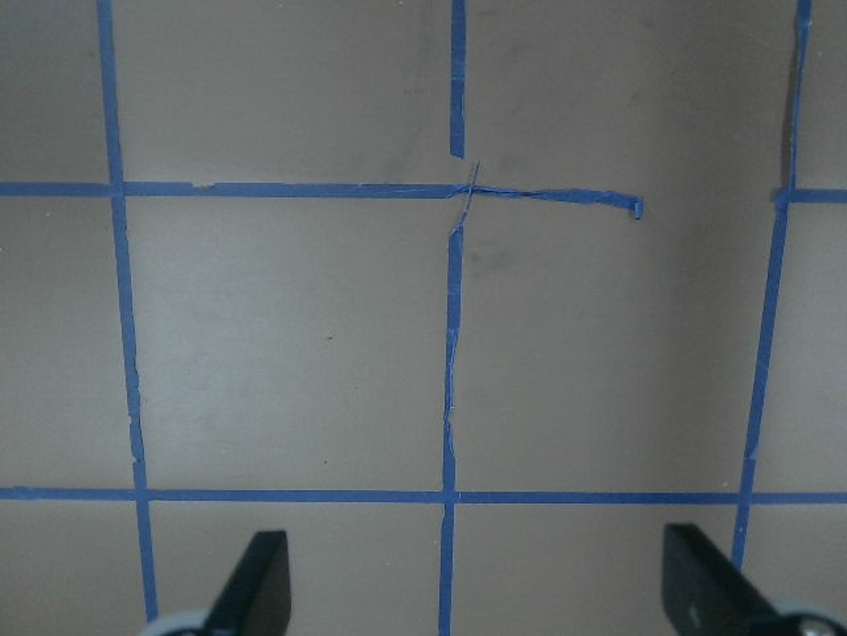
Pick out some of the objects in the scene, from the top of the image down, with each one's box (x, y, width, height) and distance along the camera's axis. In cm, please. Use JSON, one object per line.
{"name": "blue tape strip", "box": [450, 0, 17, 159], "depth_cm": 43.0}
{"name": "blue tape strip", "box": [97, 0, 60, 621], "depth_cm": 45.4}
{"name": "blue tape strip", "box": [787, 0, 26, 191], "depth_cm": 42.3}
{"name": "blue tape strip", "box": [438, 163, 41, 473], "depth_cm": 45.1}
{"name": "blue tape strip", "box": [0, 182, 112, 15], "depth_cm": 44.2}
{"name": "blue tape strip", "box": [124, 182, 519, 37], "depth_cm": 44.6}
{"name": "blue tape strip", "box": [0, 486, 136, 15], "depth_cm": 49.0}
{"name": "blue tape strip", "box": [458, 492, 280, 13], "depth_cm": 49.3}
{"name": "blue tape strip", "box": [753, 492, 94, 13], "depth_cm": 49.5}

